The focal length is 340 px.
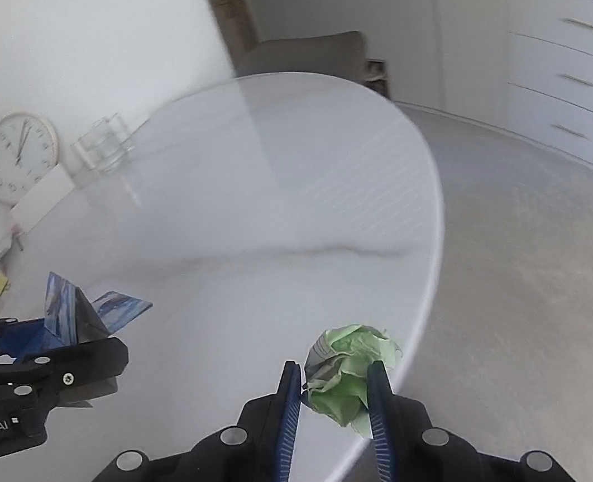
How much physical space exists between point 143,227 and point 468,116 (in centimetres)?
193.4

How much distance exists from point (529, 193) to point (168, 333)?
1.581 meters

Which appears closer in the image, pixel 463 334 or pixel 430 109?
pixel 463 334

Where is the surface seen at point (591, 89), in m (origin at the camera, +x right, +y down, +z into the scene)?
(1.353, -0.801, 1.067)

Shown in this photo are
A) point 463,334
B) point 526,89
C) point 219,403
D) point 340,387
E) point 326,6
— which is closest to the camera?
point 340,387

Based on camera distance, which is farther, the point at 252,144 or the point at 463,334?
the point at 463,334

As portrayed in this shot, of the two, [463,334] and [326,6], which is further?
[326,6]

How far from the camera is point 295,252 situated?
37.1 cm

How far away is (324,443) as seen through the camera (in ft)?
0.740

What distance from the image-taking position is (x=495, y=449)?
2.293ft

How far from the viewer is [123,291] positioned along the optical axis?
0.418 metres

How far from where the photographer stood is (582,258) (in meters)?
1.010

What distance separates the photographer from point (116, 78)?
2.798 feet

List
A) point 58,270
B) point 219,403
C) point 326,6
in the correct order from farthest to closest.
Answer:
point 326,6 → point 58,270 → point 219,403

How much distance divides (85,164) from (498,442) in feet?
4.729

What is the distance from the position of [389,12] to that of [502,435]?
2.134 meters

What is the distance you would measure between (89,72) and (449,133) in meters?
1.783

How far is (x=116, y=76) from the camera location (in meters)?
0.850

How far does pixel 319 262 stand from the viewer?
1.154ft

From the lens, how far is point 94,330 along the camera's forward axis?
0.440 feet

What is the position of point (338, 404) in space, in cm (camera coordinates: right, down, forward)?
(1.4, 5.8, 11.1)

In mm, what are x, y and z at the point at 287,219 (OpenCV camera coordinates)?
(-11, -26, 414)

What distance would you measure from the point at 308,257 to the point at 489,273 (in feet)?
3.325
